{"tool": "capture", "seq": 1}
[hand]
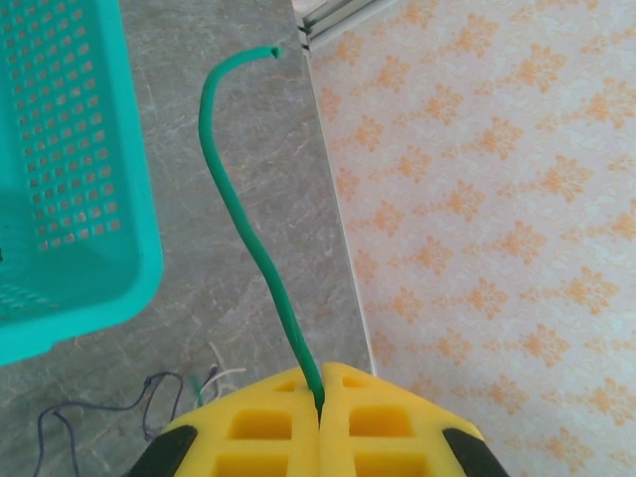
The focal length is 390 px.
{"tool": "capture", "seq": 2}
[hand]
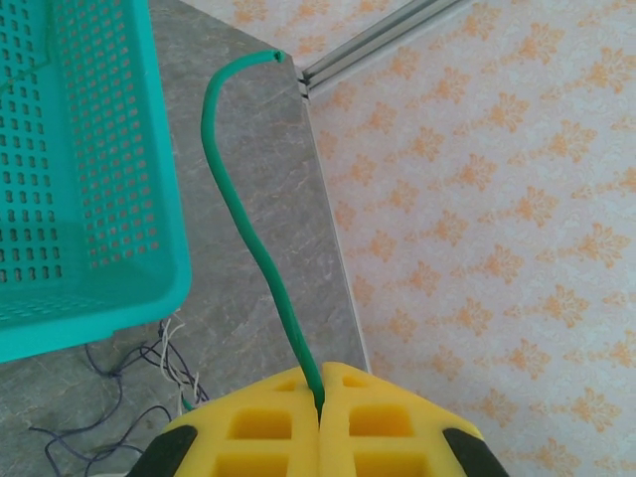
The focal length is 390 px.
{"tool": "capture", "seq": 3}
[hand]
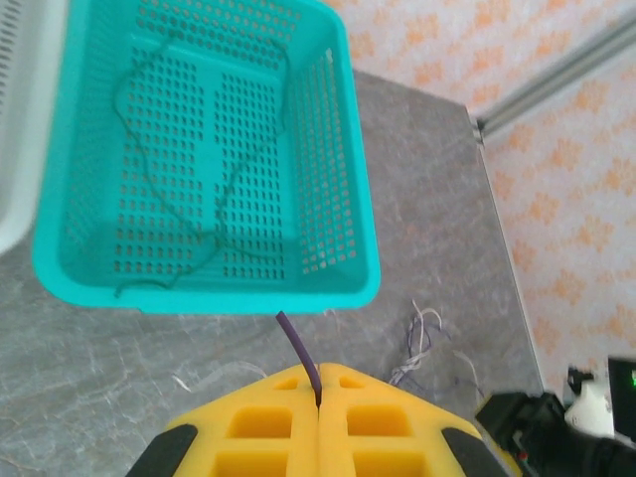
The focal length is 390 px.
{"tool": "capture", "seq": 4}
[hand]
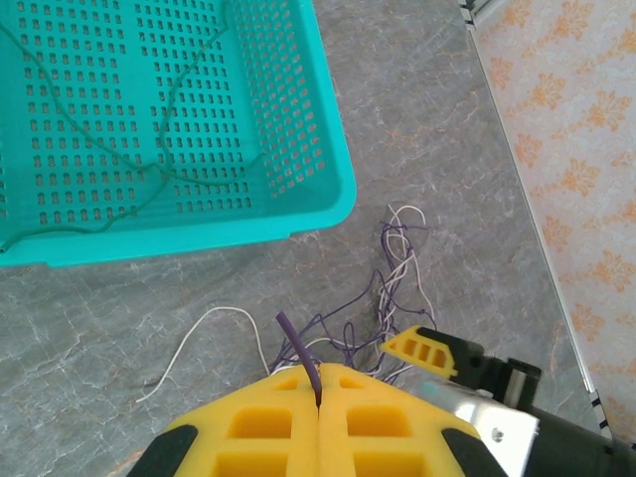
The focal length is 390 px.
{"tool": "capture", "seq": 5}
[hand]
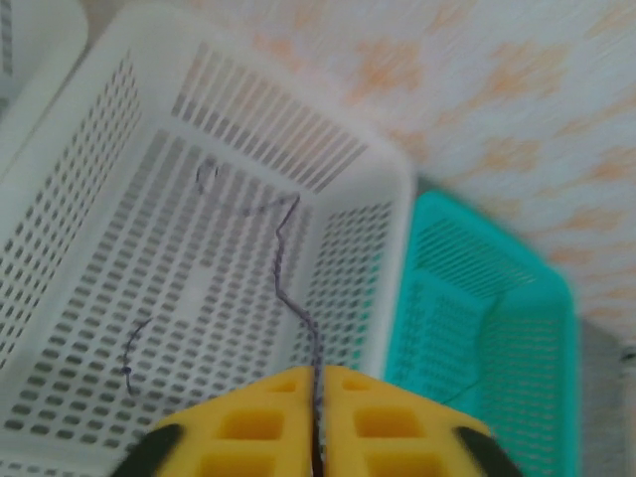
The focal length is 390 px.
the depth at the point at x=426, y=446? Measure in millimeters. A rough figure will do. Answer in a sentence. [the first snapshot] That's 59mm.
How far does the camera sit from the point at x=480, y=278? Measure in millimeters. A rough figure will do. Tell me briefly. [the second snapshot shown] Estimated at 596mm.
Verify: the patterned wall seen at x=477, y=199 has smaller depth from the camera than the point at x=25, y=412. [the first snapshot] no
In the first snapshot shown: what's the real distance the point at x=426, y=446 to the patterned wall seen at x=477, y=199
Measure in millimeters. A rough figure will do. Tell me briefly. Around 539mm.
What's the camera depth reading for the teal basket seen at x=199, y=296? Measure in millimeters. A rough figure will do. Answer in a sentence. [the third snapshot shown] The depth is 270mm.
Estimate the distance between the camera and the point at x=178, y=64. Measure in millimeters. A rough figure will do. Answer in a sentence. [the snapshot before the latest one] The point at x=178, y=64 sits about 367mm away.
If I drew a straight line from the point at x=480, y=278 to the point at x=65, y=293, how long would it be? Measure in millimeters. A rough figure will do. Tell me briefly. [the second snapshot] 537mm
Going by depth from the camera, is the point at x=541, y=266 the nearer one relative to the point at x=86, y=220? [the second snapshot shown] no
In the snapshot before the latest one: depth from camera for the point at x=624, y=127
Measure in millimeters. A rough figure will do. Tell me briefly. About 515mm from the camera.
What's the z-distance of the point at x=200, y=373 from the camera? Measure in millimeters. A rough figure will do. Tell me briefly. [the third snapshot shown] Depth: 354mm.
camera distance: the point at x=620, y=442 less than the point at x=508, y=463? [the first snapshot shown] yes
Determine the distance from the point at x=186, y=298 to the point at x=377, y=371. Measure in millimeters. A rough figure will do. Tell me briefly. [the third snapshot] Straight line: 265mm.
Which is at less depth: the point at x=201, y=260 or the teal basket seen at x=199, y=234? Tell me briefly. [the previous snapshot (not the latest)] The teal basket seen at x=199, y=234, it seems.
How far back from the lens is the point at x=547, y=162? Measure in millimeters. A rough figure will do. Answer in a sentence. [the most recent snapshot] It's 347mm away.
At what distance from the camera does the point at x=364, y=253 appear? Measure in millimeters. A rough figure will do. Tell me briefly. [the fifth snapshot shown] Somewhere near 349mm.
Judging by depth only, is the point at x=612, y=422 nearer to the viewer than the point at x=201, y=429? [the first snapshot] no
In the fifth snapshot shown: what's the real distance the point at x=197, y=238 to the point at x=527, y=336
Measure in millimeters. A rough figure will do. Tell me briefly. approx 396mm
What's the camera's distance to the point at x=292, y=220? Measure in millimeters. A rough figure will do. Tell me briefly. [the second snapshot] Roughly 565mm from the viewpoint.
